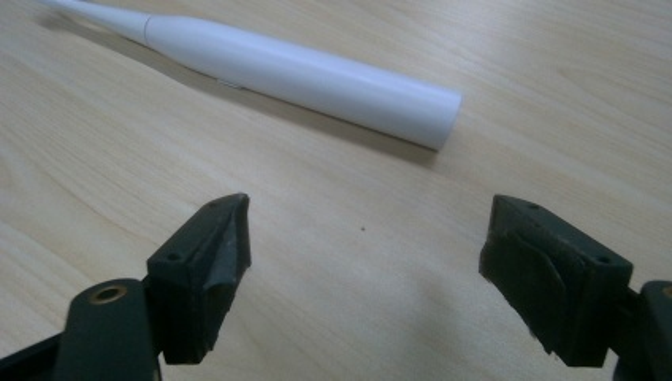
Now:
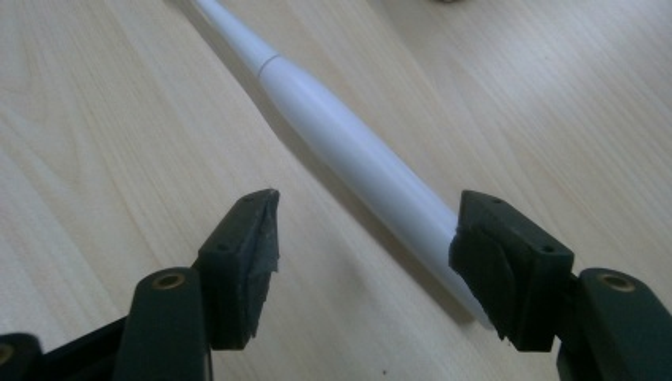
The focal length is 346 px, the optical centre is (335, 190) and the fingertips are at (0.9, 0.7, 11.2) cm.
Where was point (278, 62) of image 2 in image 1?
[154, 20]
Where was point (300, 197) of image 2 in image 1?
[243, 133]
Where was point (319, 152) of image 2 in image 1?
[237, 78]
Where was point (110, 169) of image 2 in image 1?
[41, 165]
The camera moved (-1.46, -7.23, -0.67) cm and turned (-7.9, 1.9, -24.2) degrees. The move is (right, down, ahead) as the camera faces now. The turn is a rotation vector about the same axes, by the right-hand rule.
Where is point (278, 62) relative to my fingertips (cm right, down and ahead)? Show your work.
In image 1: (154, 20)
Lens distortion: small
With the camera's turn undone = (154, 20) rotated by (7.9, -1.9, 24.2) degrees = (227, -117)
Shift in y = -117 - 62 = -179 px
Pixels from centre = -117 - 190 = -307 px
Depth = (focal length * move down - pixels from centre * move ahead) / shift = (346 * (-7.23) - (-307) * (-0.67)) / (-179) = (-2501.58 - 205.69) / (-179) = -2707.27 / (-179) = 15.1 cm
Right of the camera = (x - centre x) * depth / focal length = (278 - 335) * 15.1 / 346 = -2.5 cm
Down from the camera = (y - centre y) * depth / focal length = (62 - 190) * 15.1 / 346 = -5.6 cm
Offset = (right, down, depth) - fingertips = (-2.5, -5.6, 15.1) - (0.9, 0.7, 11.2) = (-3.4, -6.3, 3.9) cm
Between the fingers? no
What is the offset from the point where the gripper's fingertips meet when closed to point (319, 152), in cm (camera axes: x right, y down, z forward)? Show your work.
In image 1: (237, 78)
Lens distortion: small
With the camera's turn undone = (237, 78) rotated by (7.9, -1.9, 24.2) degrees = (287, -13)
Shift in y = -13 - 152 = -165 px
Pixels from centre = -13 - 190 = -203 px
Depth = (focal length * move down - pixels from centre * move ahead) / shift = (346 * (-7.23) - (-203) * (-0.67)) / (-165) = (-2501.58 - 136.01) / (-165) = -2637.59 / (-165) = 16.0 cm
Right of the camera = (x - centre x) * depth / focal length = (319 - 335) * 16.0 / 346 = -0.7 cm
Down from the camera = (y - centre y) * depth / focal length = (152 - 190) * 16.0 / 346 = -1.8 cm
Offset = (right, down, depth) - fingertips = (-0.7, -1.8, 16.0) - (0.9, 0.7, 11.2) = (-1.6, -2.5, 4.8) cm
Between the fingers? no
